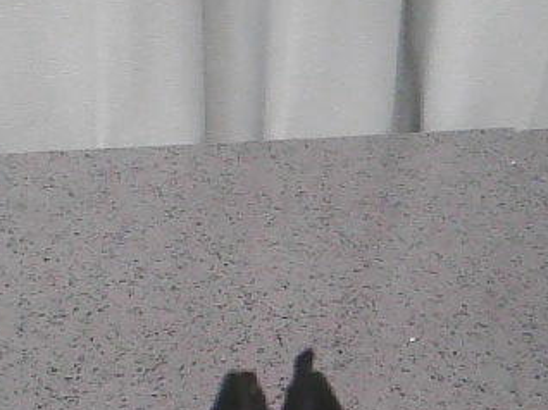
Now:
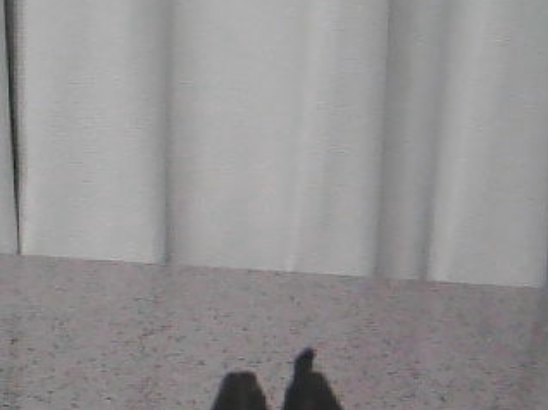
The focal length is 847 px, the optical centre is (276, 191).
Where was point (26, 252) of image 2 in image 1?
out of view
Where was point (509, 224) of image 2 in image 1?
[352, 68]
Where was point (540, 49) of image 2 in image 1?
out of view
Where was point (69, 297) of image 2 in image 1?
out of view
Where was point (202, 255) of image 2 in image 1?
out of view
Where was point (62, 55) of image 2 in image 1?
out of view
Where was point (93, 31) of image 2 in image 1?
out of view
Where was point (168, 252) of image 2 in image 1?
out of view
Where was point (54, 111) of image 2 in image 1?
out of view
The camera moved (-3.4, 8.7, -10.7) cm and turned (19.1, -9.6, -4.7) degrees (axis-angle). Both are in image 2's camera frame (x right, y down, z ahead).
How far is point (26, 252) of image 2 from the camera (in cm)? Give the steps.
In image 1: out of view, so can't triangulate
Depth: about 62.6 cm
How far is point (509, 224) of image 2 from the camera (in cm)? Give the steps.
In image 1: (352, 68)
Lens distortion: small
With the camera's turn undone = (352, 68) rotated by (-19.1, 9.6, 4.7) degrees = (500, 367)
Disparity in y = 367 - 224 = 143 px
Pixels from centre = 367 - 191 = 176 px
Depth = (focal length * move down - pixels from centre * move ahead) / disparity = (847 * 8.7 - 176 * (-10.7)) / 143 = (7368.9 - (-1883.2)) / 143 = 9252.1 / 143 = 64.7 cm
